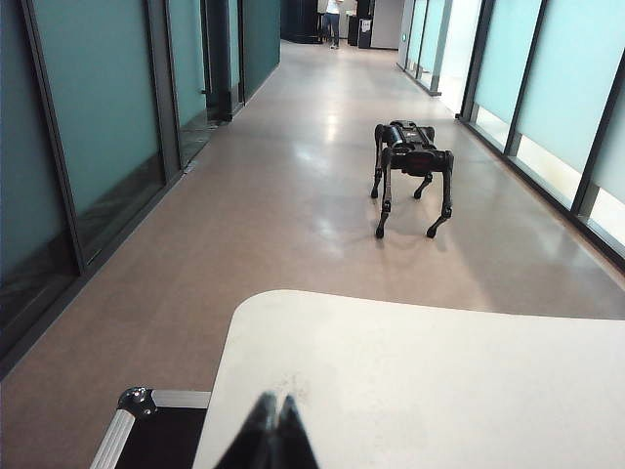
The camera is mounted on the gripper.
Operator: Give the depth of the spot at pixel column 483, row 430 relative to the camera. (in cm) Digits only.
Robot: 30.1
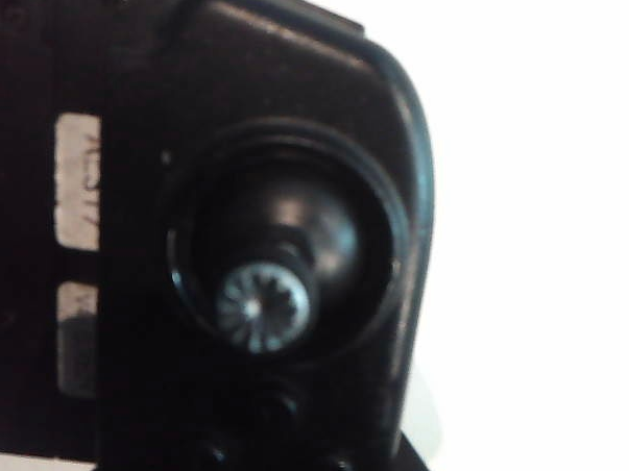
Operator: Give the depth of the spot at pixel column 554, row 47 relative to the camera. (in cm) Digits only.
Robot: 9.1
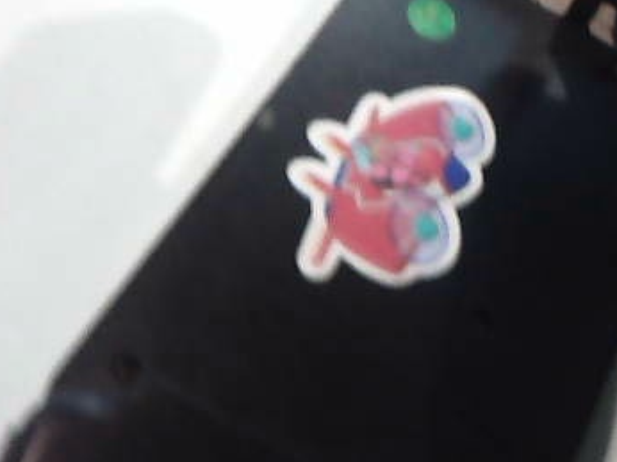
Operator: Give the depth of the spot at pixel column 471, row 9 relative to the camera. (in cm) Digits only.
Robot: 17.0
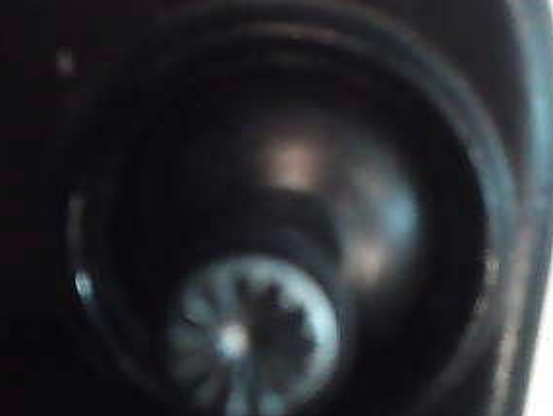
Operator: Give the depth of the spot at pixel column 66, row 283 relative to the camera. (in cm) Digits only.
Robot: 6.4
